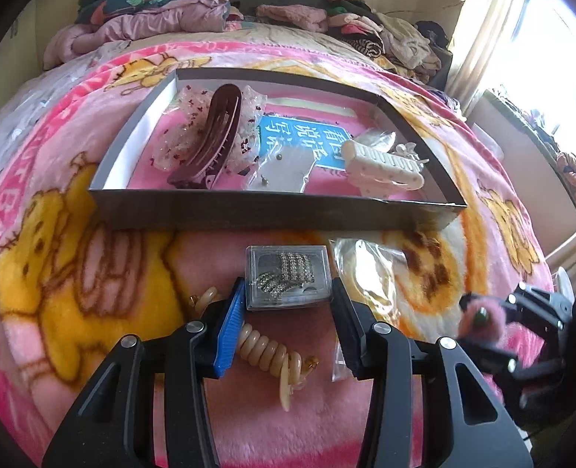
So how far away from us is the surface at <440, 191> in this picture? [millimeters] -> 201 mm.
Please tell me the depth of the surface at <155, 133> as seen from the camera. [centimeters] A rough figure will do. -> 19 cm.
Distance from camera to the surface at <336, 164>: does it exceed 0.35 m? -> No.
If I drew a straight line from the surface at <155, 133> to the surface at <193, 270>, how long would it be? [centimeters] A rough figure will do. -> 16 cm.
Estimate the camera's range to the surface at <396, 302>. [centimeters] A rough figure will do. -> 14 cm.
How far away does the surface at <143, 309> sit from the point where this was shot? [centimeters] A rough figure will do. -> 11 cm.
